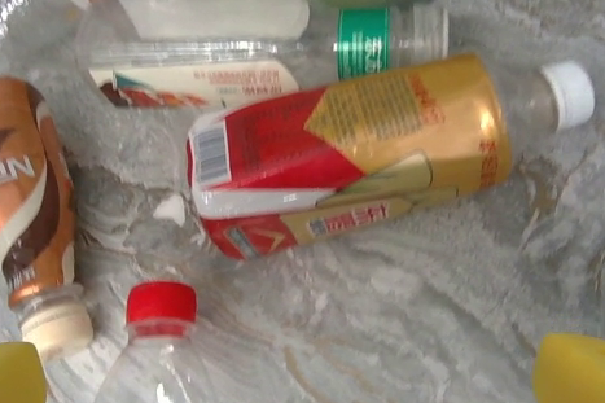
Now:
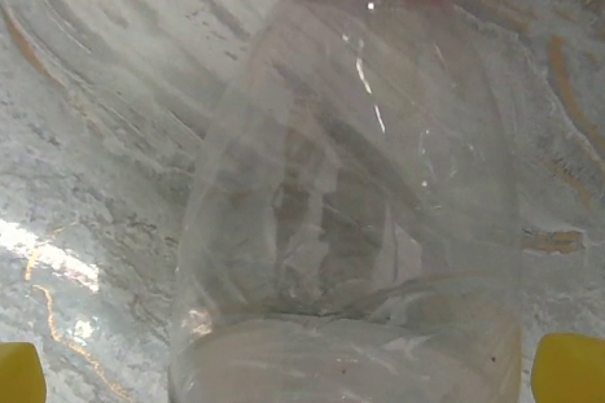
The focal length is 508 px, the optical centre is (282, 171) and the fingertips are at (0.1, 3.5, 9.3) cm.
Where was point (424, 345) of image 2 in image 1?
out of view
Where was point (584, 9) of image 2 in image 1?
[298, 330]
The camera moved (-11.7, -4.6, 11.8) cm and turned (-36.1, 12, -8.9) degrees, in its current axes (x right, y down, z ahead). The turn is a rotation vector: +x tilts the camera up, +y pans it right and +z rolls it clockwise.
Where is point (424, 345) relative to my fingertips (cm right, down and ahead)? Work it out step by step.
Match in image 1: out of view, so can't triangulate
Estimated depth ~ 9.3 cm
Right of the camera = (x - centre x) * depth / focal length = (424 - 282) * 9.3 / 508 = 2.6 cm
Down from the camera = (y - centre y) * depth / focal length = (345 - 171) * 9.3 / 508 = 3.2 cm
Offset = (right, down, depth) - fingertips = (2.6, 3.2, 9.3) - (0.1, 3.5, 9.3) = (2.5, -0.3, 0.0) cm
Is that point where the fingertips would close? maybe
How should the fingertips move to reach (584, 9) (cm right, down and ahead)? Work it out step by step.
Match in image 1: (298, 330)
Lens distortion: small
With the camera's turn undone = (298, 330) rotated by (36.1, -12, 8.9) degrees = (188, -10)
Parallax in x = 188 - 584 = -396 px
Pixels from centre = 188 - 282 = -94 px
Depth = (focal length * move right - pixels from centre * move ahead) / parallax = (508 * (-11.7) - (-94) * 11.8) / (-396) = (-5943.6 - (-1109.2)) / (-396) = -4834.4 / (-396) = 12.2 cm
Right of the camera = (x - centre x) * depth / focal length = (584 - 282) * 12.2 / 508 = 7.3 cm
Down from the camera = (y - centre y) * depth / focal length = (9 - 171) * 12.2 / 508 = -3.9 cm
Offset = (right, down, depth) - fingertips = (7.3, -3.9, 12.2) - (0.1, 3.5, 9.3) = (7.2, -7.4, 2.9) cm
Is that point where the fingertips would close? no
